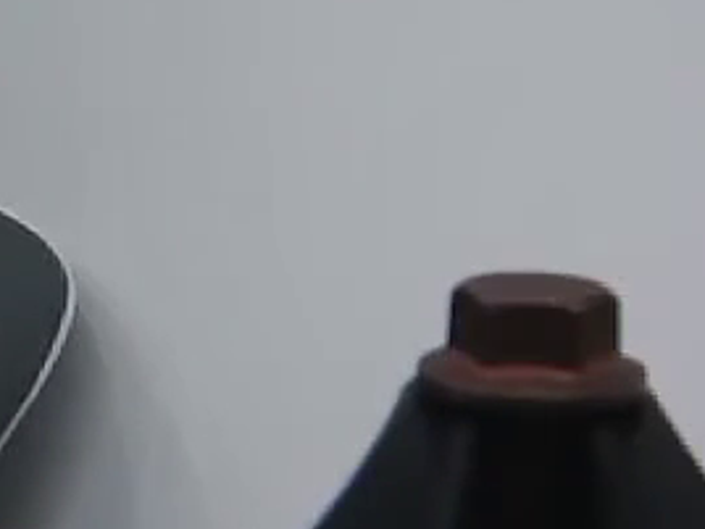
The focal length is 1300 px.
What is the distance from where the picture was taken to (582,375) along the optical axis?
0.359 ft

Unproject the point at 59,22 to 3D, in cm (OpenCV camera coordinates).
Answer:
(-21.8, -18.2, 99.4)

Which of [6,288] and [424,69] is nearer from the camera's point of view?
[424,69]

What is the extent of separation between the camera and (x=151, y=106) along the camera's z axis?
93.5cm

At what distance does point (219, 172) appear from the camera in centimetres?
89.4

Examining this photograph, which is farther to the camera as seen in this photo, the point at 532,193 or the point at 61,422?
the point at 61,422

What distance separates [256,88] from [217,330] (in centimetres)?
16.3

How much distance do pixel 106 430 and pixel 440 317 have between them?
0.933 feet

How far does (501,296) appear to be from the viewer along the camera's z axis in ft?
0.381

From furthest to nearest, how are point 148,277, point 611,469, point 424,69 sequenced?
point 148,277 > point 424,69 > point 611,469

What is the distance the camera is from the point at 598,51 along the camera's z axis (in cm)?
72.8

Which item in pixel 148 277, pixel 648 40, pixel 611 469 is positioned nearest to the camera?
pixel 611 469

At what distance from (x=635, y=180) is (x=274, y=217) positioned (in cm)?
25.8

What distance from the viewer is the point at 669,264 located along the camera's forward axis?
0.698m

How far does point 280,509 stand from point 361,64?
28.5 cm

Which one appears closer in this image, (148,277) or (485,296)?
(485,296)

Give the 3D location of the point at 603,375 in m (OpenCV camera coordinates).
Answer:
(0.021, 0.009, 0.108)

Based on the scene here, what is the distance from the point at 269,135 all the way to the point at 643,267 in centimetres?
28.4

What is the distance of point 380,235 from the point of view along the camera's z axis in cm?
81.4

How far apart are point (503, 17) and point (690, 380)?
0.242 metres

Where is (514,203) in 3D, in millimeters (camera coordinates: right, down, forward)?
(94, -35, 757)

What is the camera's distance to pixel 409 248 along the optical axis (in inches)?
31.50

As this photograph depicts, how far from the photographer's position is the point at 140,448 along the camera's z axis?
0.923 meters
